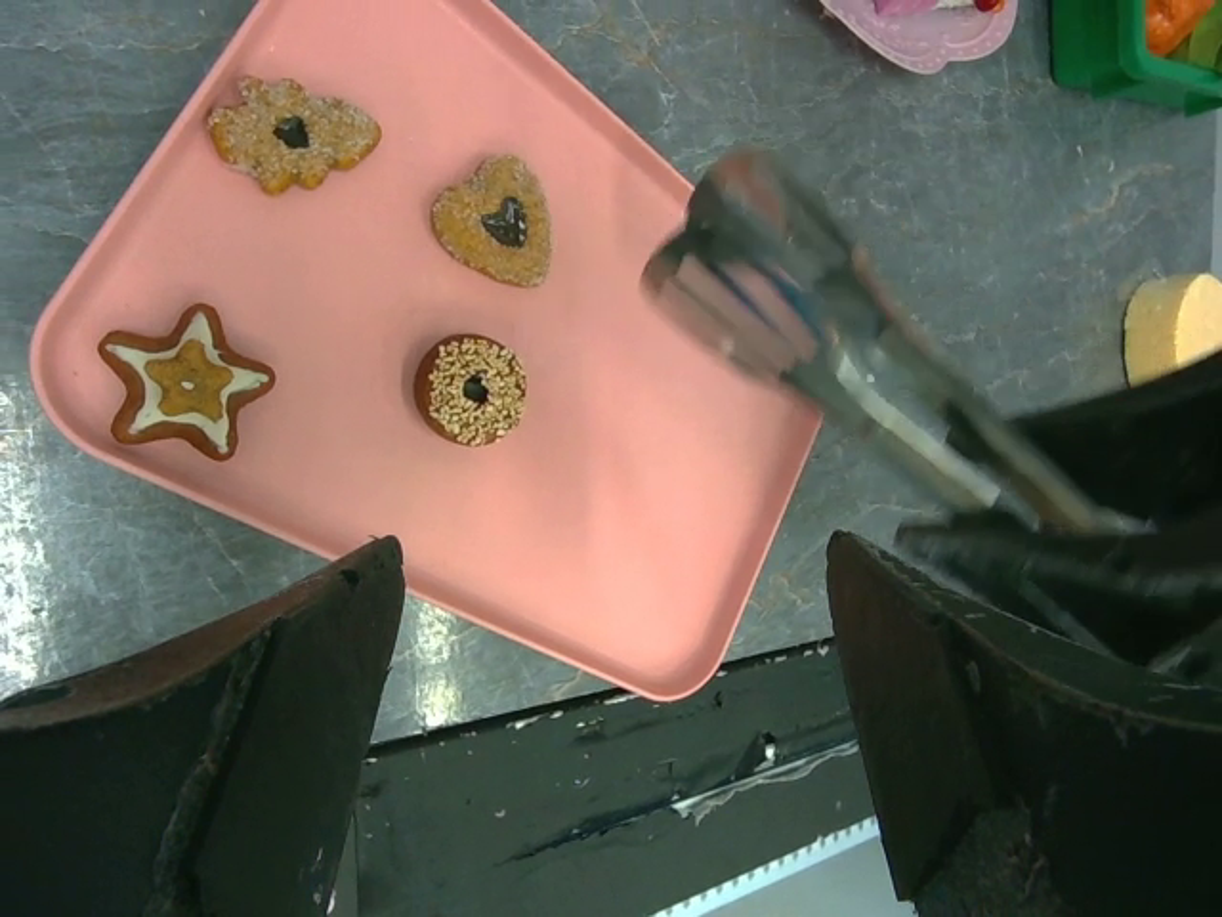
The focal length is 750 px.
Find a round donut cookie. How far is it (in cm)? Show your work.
Location: (468, 386)
Opposite edges: (413, 390), (526, 390)
Span in pixels = 526 − 413 = 113 px
Physical span ≈ 4.4 cm
Depth = focal length × physical span ÷ span in pixels = 750 × 4.4 ÷ 113 = 29.2 cm
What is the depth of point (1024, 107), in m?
0.512
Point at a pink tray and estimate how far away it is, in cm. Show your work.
Location: (604, 535)
Opposite edges: (145, 166), (807, 454)
Span in pixels = √((807 − 145)² + (454 − 166)²) = 722 px
Physical span ≈ 31.3 cm
Depth = focal length × physical span ÷ span in pixels = 750 × 31.3 ÷ 722 = 32.5 cm
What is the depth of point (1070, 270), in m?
0.553
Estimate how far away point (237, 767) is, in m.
0.087
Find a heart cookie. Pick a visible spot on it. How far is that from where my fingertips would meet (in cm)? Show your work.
Where the fingertips would meet: at (612, 559), depth ≈ 14.9 cm
Heart cookie: at (489, 218), depth ≈ 29.9 cm
Ahead = object depth − fingertip depth = 29.9 − 14.9 = 15.0 cm
Right of the fingertips ≈ -5.1 cm
Down from the fingertips ≈ -11.6 cm
Distance = √(ahead² + right² + down²) = √(15.0² + (-5.1)² + (-11.6)²) = 19.6 cm
